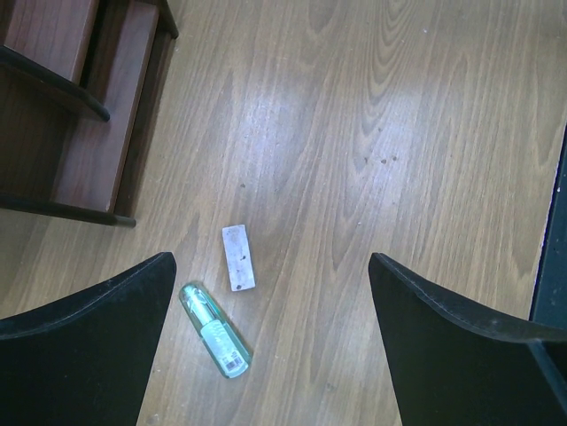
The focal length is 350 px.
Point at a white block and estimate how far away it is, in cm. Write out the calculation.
Pixel: (241, 274)
Edge pixels: (233, 226), (243, 289)
Size in the image = √((243 - 233)² + (289 - 226)²) = 64 px
True size ≈ 5.4 cm
Distance = focal length · true size / size in the image = 350 · 5.4 / 64 = 29.5 cm
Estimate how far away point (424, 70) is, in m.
0.330
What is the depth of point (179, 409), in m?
0.292
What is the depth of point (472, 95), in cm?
33.1
